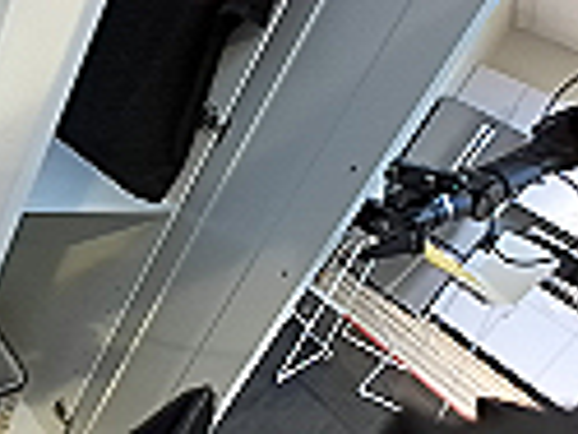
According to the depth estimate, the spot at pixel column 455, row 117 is 3.40 meters from the camera.
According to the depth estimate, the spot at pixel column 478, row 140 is 3.34 meters from the camera.
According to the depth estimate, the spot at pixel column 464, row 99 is 3.47 meters from the camera.
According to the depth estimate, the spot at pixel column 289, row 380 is 1.84 meters from the camera.
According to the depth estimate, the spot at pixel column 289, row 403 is 1.71 meters from the camera.
